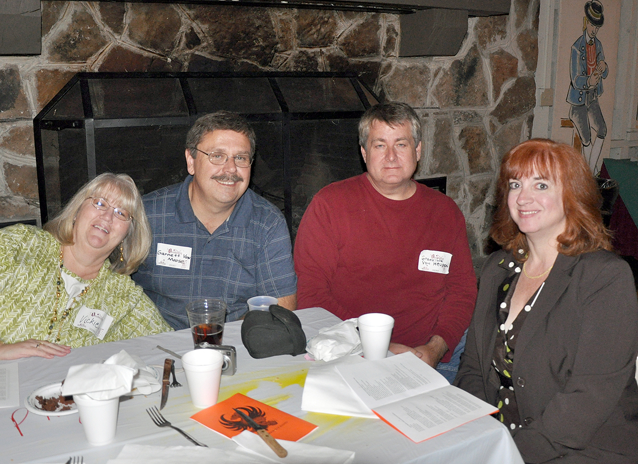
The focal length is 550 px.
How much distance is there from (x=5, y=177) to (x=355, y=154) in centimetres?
179

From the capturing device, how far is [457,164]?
3740mm

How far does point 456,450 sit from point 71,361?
0.89 m

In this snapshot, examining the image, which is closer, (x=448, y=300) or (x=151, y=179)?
(x=448, y=300)

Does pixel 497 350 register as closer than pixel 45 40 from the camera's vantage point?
Yes

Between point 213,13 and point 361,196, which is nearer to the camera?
point 361,196

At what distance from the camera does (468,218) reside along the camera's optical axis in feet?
12.8

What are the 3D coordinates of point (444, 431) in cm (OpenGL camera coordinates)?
(23, -37, -102)

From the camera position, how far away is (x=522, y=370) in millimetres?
1432

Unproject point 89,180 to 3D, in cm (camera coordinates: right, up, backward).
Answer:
(-102, 23, -244)

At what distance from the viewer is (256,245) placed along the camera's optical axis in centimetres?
199

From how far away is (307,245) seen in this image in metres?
2.07

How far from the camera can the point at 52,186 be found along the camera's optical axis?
251 centimetres

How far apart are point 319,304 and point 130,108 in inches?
52.0

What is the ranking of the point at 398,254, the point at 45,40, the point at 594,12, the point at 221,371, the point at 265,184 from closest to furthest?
the point at 221,371 < the point at 398,254 < the point at 45,40 < the point at 265,184 < the point at 594,12

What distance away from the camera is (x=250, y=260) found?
198cm

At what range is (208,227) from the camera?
6.59ft

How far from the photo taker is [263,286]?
197 cm

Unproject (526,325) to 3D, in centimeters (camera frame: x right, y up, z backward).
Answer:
(55, -25, -145)

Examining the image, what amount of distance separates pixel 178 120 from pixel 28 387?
1641 millimetres

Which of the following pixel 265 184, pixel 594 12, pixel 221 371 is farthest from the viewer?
pixel 594 12

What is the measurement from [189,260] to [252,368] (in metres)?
0.77

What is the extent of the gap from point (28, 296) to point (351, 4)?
195cm
